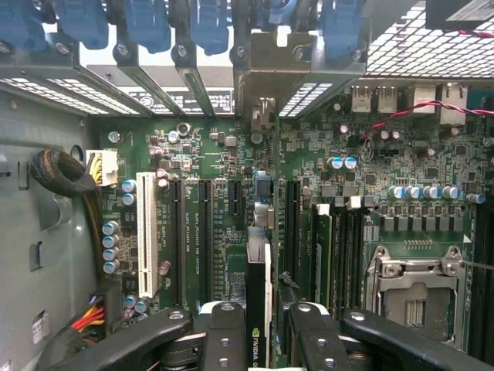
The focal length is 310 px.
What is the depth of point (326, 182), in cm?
21.9
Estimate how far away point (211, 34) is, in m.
0.095
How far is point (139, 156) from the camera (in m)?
0.214
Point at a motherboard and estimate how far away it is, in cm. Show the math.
Position in the image: (360, 212)
Edge pixels: (103, 246), (475, 217)
Size in the image = sqrt((475 - 103)^2 + (246 - 217)^2) = 373 px
Physical size: about 27.2 cm
Distance from the camera = focal length * physical size / size in the image = 310 * 27.2 / 373 = 22.6 cm
